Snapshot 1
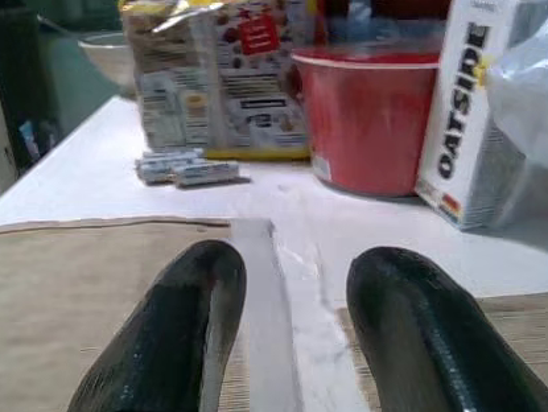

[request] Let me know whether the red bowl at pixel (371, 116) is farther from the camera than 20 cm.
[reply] Yes.
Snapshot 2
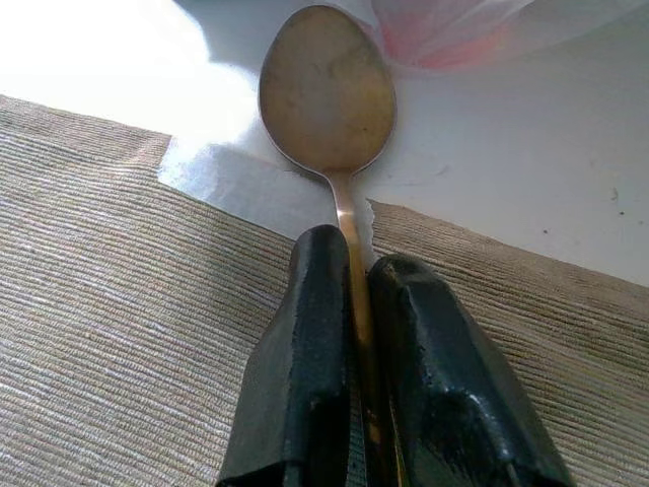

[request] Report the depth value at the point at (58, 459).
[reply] Approximately 8.8 cm.
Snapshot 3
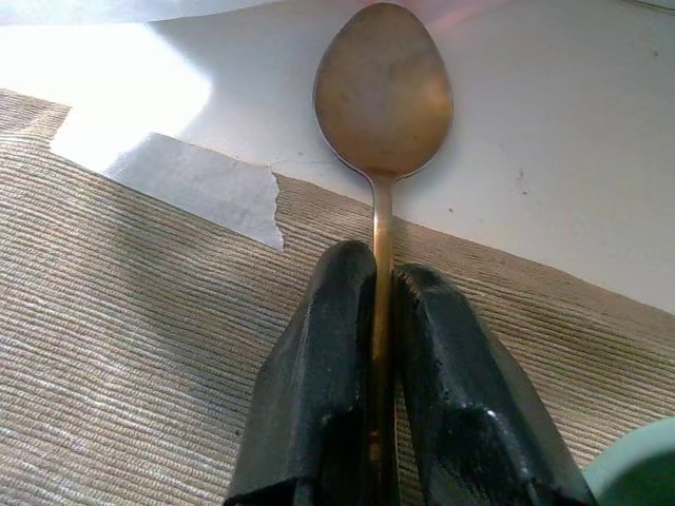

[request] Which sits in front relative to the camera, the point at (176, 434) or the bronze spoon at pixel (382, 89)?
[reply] The point at (176, 434).
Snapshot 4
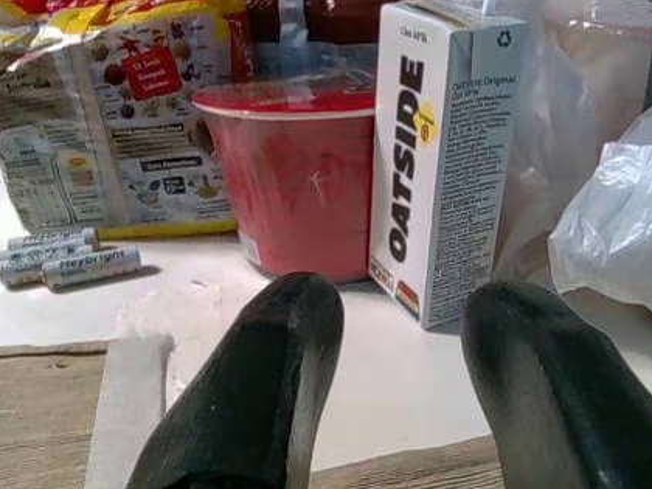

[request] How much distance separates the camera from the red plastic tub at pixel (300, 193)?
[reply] Approximately 28.2 cm.
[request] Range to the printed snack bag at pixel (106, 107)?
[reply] Approximately 34.5 cm.
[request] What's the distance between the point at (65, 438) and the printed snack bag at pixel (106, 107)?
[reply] Approximately 19.6 cm.
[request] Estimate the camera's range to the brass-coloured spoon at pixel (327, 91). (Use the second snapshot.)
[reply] Approximately 12.8 cm.
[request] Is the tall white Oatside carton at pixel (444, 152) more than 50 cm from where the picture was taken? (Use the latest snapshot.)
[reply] No.
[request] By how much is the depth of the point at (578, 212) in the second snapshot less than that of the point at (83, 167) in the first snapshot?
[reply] 31.2 cm.
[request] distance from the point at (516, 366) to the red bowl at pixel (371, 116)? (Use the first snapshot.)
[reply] Approximately 26.9 cm.
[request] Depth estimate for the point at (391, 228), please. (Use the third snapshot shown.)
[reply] Approximately 11.5 cm.
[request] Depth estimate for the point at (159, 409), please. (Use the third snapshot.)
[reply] Approximately 9.2 cm.
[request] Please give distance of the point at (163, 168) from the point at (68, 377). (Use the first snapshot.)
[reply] Approximately 21.3 cm.
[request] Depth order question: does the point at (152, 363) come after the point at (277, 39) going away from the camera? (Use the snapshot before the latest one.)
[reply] No.
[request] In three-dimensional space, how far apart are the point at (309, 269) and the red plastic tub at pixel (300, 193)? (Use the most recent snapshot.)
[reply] Approximately 4.1 cm.
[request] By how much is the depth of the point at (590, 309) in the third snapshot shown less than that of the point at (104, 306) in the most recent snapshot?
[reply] 19.7 cm.
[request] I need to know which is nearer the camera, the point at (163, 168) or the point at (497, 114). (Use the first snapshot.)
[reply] The point at (497, 114).
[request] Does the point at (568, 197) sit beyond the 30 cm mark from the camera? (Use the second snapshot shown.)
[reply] No.
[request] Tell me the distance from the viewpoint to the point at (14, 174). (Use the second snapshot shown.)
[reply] Approximately 12.0 cm.
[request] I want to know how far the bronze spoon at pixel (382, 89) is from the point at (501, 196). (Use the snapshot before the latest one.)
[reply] Approximately 4.8 cm.
